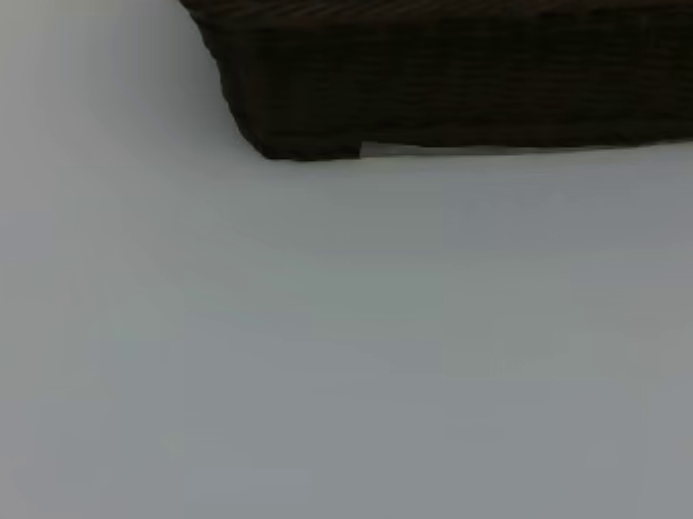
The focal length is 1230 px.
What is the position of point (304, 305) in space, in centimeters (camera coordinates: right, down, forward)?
(-1.7, 1.9, 49.6)

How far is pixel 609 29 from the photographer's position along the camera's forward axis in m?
0.501

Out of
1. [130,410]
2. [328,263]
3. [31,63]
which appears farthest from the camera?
[31,63]

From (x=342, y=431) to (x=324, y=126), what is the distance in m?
0.144

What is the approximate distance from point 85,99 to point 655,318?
10.81 inches

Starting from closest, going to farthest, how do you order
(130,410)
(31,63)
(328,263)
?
(130,410)
(328,263)
(31,63)

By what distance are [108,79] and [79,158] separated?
0.055 metres

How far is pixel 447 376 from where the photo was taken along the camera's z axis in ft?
1.559

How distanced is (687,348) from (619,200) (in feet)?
0.276

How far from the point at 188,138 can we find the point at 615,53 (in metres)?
0.190

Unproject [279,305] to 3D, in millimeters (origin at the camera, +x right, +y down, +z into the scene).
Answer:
(-27, 19, 495)

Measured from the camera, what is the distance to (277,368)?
1.552 ft

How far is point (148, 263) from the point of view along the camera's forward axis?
1.662 ft

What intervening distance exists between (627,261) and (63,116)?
26.0 centimetres

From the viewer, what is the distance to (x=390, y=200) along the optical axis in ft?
1.772

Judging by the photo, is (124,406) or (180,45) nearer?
(124,406)

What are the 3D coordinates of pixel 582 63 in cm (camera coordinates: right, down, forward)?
(9.8, -8.1, 51.9)

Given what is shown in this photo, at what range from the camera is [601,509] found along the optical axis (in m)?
0.439

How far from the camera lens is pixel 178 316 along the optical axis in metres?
0.488

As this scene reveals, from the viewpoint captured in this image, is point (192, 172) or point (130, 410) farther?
point (192, 172)

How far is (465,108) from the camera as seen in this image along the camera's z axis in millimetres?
535

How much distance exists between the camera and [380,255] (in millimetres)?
517

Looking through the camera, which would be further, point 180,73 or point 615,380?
point 180,73
